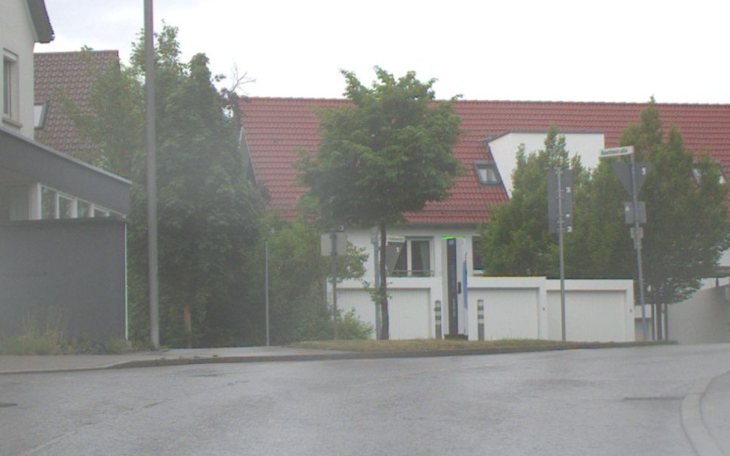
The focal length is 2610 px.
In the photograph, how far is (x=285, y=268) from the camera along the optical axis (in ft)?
213

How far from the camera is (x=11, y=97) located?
156 feet

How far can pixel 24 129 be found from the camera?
42246 millimetres

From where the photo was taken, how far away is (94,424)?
17490 mm

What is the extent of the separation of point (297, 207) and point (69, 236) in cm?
3299

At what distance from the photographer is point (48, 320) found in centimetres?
3674

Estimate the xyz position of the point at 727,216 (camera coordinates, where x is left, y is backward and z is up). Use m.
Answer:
(-10.08, -72.86, 0.31)

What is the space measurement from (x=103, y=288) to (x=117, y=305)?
1.16ft

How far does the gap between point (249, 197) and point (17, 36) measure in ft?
46.2

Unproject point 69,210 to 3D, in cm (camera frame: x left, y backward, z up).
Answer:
(457, -4039, 26)

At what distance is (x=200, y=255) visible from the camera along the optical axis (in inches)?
2422

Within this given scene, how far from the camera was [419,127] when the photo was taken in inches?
1708

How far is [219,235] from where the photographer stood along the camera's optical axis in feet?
202

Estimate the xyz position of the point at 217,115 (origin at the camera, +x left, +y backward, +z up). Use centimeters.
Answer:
(351, -6177, 265)

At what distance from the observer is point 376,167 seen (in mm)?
44306
